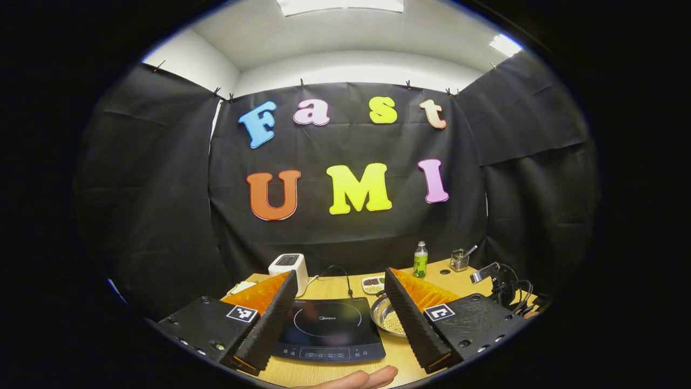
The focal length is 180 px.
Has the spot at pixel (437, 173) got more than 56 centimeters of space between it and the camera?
yep

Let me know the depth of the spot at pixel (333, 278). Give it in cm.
about 75.2 centimeters

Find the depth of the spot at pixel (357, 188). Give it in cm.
about 91.4 centimeters

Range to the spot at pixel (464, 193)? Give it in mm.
about 875 millimeters

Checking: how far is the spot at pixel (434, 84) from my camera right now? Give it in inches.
about 40.9 inches

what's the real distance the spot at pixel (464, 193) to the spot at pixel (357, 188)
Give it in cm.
about 67.0 centimeters

